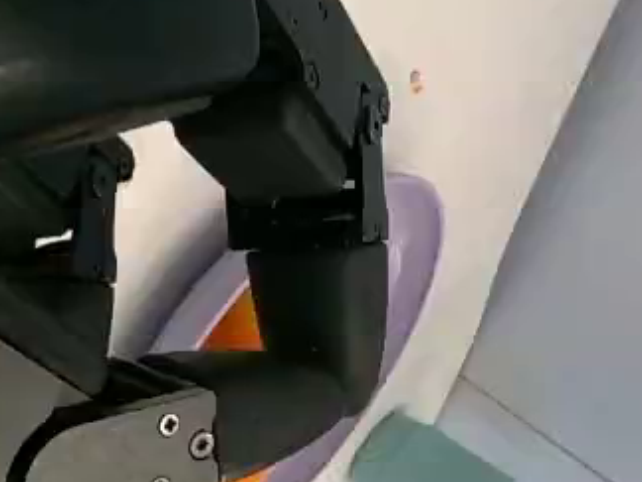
[INFO] greater camera distance (the plate at pixel (409, 242), the surface at (530, 237)): the surface at (530, 237)
[INFO] additional distance the surface at (448, 399) beyond the surface at (157, 225): 0.39 m
[INFO] more distant: the surface at (454, 338) or the surface at (436, 12): the surface at (454, 338)
[INFO] estimated depth of the surface at (478, 369): 0.60 m
[INFO] the surface at (565, 463) z-depth: 0.56 m
[INFO] true distance the plate at pixel (409, 242) to the surface at (454, 338): 0.22 m
